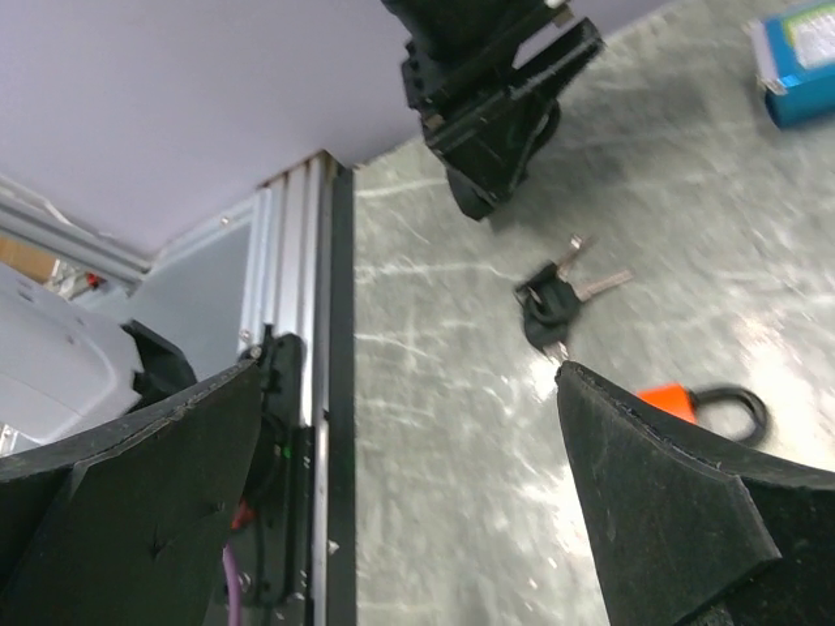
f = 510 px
Would the hand remain short of the blue box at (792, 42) following a 8.7 cm forward move along its axis? (yes/no)
Yes.
is the blue box more right than the gripper fingers
(yes/no)
Yes.
